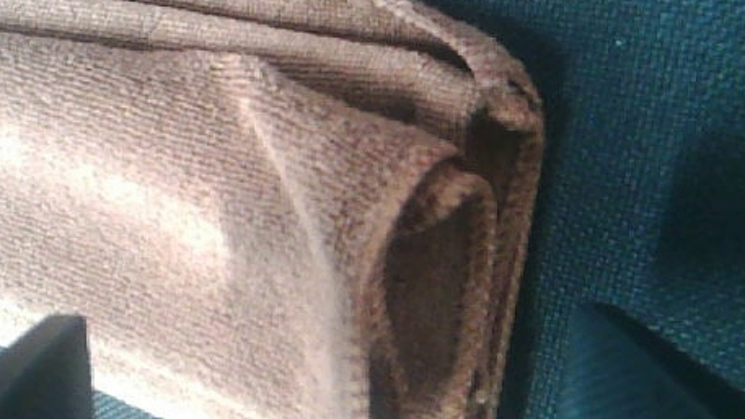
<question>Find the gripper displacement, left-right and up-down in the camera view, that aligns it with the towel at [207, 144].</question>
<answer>Left 0.8 inches, then up 1.0 inches</answer>
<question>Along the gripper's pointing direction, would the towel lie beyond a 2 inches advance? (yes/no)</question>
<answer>No</answer>
